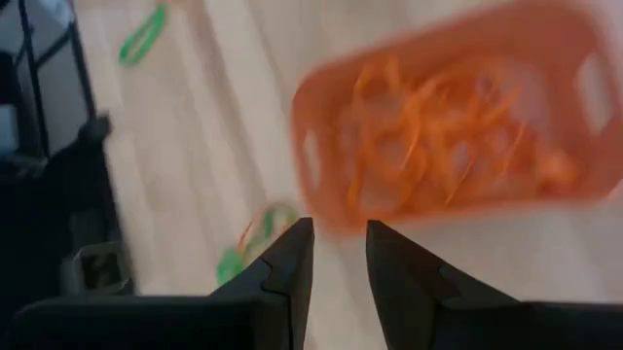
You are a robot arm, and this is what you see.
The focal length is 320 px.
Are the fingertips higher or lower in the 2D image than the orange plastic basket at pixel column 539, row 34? Lower.
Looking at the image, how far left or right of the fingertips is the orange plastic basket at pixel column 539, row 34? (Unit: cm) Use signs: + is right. 10.9
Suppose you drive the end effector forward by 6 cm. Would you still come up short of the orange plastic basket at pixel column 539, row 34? Yes.
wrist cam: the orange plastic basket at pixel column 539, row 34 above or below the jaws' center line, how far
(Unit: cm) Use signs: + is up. 6.8
